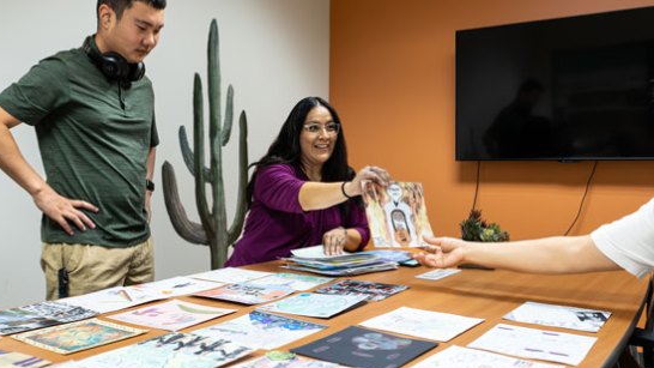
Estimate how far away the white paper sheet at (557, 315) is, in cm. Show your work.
Edge pixels: (509, 311), (605, 323)
Actual size ~ 22.5 cm
Size in the image = sqrt((605 - 509)**2 + (323 - 311)**2) = 97 px
Focal length ~ 550 px
Distance from the camera = focal length * actual size / size in the image = 550 * 22.5 / 97 = 127.6 cm
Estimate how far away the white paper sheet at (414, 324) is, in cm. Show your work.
Edge pixels: (360, 324), (483, 319)
Actual size ~ 27.2 cm
Size in the image = sqrt((483 - 360)**2 + (324 - 319)**2) = 123 px
Distance from the camera = focal length * actual size / size in the image = 550 * 27.2 / 123 = 121.6 cm
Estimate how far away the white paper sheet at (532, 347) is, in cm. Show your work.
Edge pixels: (478, 336), (588, 354)
Actual size ~ 21.7 cm
Size in the image = sqrt((588 - 478)**2 + (354 - 336)**2) = 111 px
Distance from the camera = focal length * actual size / size in the image = 550 * 21.7 / 111 = 107.5 cm
